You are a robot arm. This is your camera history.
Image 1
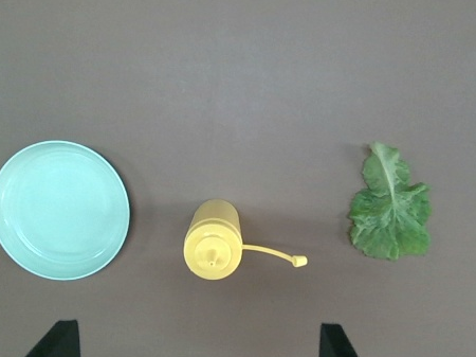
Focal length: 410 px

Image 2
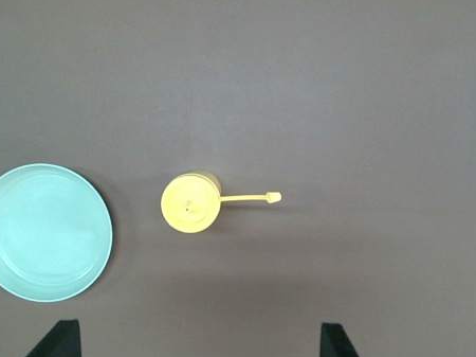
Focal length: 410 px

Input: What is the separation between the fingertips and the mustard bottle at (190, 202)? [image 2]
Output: 27.0 centimeters
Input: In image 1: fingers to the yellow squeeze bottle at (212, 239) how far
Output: 26.0 centimeters
